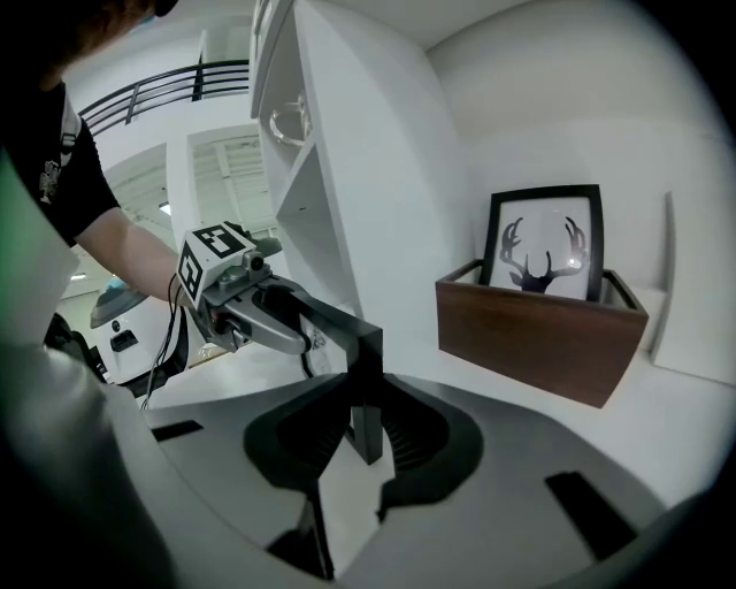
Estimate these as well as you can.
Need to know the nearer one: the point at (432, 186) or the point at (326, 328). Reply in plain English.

The point at (326, 328) is nearer the lens.

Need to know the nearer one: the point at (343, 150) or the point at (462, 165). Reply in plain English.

The point at (343, 150) is nearer the lens.

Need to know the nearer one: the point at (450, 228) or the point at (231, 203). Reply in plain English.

The point at (450, 228) is nearer the lens.

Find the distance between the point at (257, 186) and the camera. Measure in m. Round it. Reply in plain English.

I'd estimate 2.64 m.

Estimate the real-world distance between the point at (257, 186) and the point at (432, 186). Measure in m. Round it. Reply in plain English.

Roughly 3.75 m.

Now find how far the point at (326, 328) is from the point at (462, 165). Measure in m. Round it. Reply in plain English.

approx 0.28 m

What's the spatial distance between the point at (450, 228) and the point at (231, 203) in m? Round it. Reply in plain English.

About 3.79 m apart.

